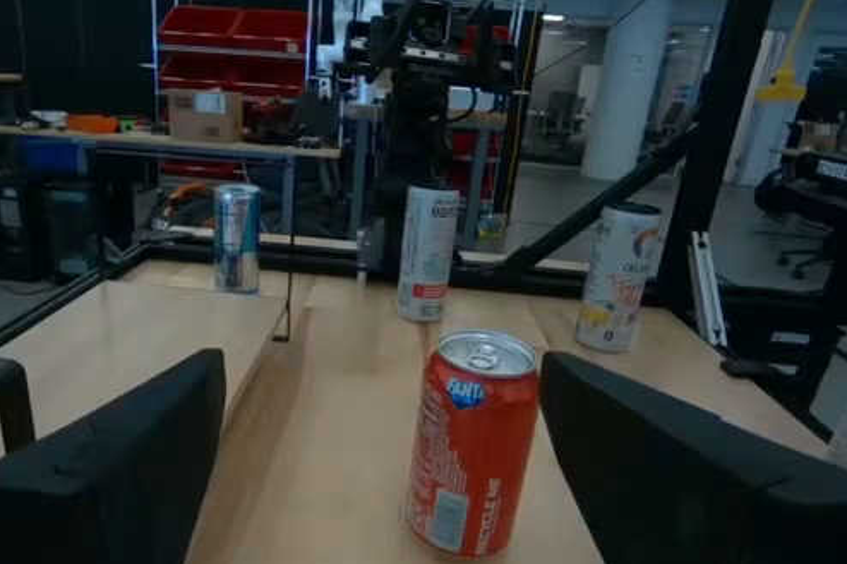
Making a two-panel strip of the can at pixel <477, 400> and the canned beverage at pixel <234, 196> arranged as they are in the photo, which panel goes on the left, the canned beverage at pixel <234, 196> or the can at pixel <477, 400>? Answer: The canned beverage.
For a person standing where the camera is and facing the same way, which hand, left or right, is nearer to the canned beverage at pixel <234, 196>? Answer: Left.
